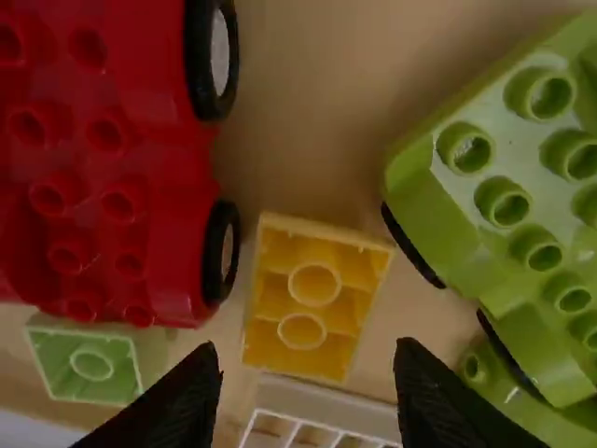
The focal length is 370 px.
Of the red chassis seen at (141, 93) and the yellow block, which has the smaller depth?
The red chassis.
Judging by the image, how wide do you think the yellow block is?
3.0 centimetres.
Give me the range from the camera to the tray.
9.6 centimetres.
